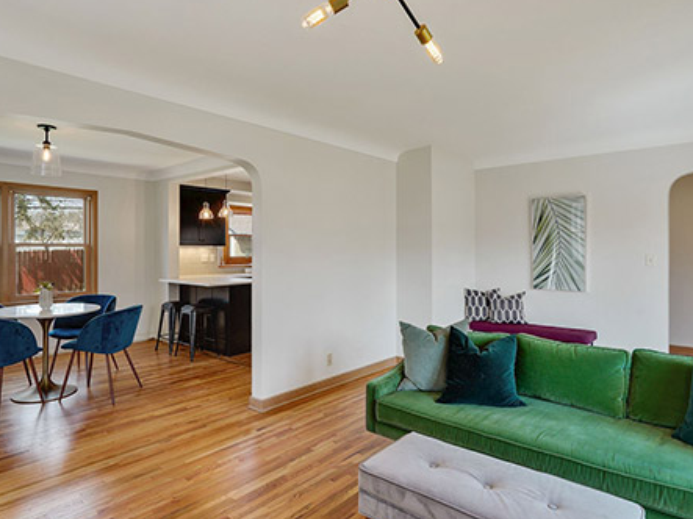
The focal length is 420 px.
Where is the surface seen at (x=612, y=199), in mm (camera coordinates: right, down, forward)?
(2798, -643, 4730)

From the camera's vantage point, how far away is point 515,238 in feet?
17.4

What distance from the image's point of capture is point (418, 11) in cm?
212

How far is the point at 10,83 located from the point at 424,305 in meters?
4.09

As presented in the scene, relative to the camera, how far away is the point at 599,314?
4.83m

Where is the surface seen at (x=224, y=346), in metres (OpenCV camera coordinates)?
(-1.58, 1.11, 5.35)

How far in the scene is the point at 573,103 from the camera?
359cm

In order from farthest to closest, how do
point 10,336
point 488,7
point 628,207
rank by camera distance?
point 628,207 > point 10,336 > point 488,7

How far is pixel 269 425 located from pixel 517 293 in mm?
3427

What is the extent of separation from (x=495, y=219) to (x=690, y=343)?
292 cm

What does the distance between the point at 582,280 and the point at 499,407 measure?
9.86 ft

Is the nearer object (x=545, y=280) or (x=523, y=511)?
(x=523, y=511)

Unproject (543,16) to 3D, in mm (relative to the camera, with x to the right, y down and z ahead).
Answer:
(993, -1240, 2227)

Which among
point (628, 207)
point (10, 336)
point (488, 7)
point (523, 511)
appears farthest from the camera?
point (628, 207)

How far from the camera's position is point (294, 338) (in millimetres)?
3878

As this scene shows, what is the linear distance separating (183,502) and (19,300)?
427 cm

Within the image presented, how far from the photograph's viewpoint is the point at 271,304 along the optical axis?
3631 mm

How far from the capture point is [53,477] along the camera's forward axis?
8.07 ft

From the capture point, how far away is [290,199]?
12.5ft

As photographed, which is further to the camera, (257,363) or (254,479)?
(257,363)

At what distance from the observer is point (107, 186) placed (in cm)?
578

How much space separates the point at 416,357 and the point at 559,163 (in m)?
3.43

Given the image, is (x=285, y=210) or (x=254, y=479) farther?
(x=285, y=210)
